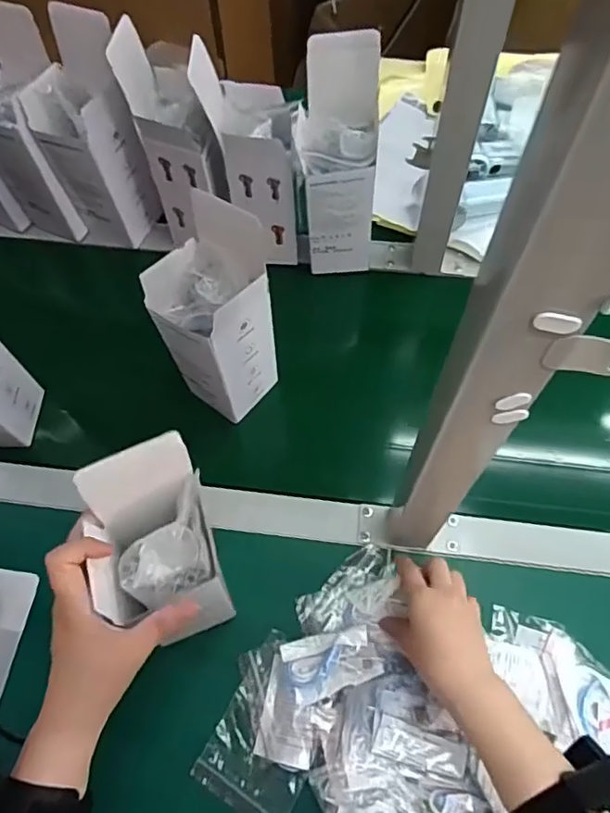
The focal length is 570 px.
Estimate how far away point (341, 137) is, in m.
0.57
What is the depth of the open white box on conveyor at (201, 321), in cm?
53.4
